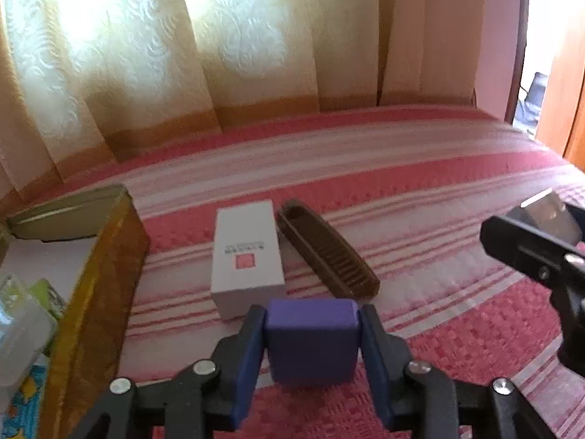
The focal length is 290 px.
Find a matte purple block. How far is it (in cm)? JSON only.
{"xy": [313, 335], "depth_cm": 10.8}
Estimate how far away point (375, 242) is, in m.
0.21
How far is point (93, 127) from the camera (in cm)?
27.9
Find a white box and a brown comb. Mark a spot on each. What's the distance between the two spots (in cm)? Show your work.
White box: at (248, 269), depth ~ 15.4 cm
Brown comb: at (328, 254), depth ~ 17.7 cm
Gap in the image plane ~ 4.6 cm
Depth gap = 17.7 - 15.4 = 2.3 cm
Total distance = sqrt(gap in the image plane**2 + depth gap**2) = sqrt(4.6**2 + 2.3**2) = 5.1 cm
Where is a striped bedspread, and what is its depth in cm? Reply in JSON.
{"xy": [407, 182], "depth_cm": 26.5}
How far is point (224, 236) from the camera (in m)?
0.17
